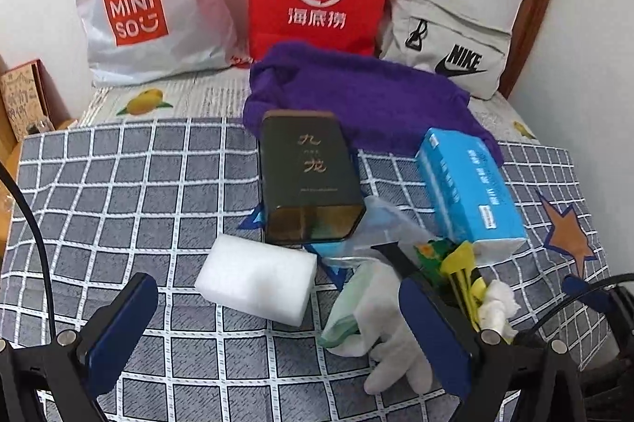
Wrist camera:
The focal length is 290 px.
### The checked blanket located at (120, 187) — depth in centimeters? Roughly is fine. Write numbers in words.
twenty-nine centimetres

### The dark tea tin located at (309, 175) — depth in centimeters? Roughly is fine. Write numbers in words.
twenty-four centimetres

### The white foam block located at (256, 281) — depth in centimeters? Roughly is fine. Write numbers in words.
twenty centimetres

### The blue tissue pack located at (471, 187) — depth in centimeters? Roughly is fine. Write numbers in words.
twenty-five centimetres

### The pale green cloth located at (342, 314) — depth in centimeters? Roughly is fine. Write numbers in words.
eighteen centimetres

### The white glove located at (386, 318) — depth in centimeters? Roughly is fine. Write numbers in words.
sixteen centimetres

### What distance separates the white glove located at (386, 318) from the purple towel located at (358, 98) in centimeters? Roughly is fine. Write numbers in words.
thirty-five centimetres

